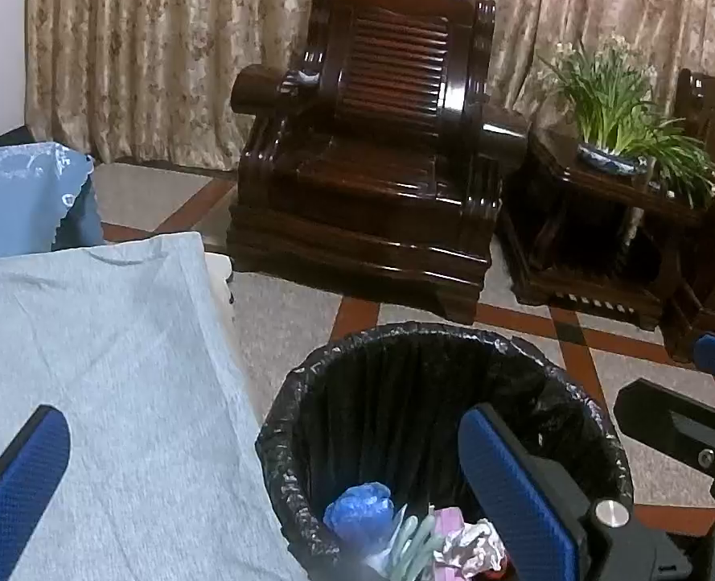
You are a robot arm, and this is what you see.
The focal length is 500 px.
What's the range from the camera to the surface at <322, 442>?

0.479 metres

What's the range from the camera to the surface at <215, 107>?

2.104 metres

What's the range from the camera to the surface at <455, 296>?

1.460 metres

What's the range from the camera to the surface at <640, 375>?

1.424 metres

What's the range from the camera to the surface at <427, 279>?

1.438 metres

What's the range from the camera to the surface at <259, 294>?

1.454 metres

